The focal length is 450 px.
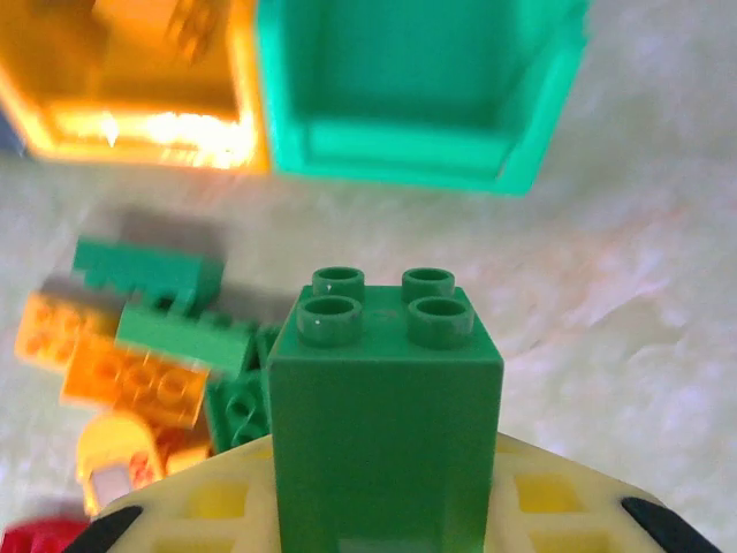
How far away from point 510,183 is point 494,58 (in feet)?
0.268

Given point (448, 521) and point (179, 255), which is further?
point (179, 255)

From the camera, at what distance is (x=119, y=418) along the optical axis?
0.212 m

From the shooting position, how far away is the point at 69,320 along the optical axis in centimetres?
22.5

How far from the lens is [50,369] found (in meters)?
0.247

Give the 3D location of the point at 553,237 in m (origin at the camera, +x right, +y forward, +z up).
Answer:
(0.096, 0.236, 0.021)

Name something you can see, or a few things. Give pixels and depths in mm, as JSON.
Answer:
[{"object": "green bin", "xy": [415, 92], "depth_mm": 239}, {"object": "tall green brick", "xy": [386, 403], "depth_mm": 65}]

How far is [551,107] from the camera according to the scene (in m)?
0.176

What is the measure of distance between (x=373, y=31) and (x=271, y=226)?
119 millimetres

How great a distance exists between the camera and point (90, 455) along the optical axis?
0.695 ft

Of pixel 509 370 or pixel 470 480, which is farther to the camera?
pixel 509 370

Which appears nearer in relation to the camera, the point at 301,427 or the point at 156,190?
the point at 301,427

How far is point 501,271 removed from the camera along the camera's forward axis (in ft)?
0.776

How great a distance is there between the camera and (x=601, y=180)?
23.6cm

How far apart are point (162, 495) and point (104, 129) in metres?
0.199

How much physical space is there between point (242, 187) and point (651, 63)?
230 millimetres

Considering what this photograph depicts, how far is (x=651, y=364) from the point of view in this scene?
23.1 cm

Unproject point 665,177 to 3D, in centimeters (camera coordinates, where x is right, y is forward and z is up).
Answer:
(15.5, 23.4, 5.2)
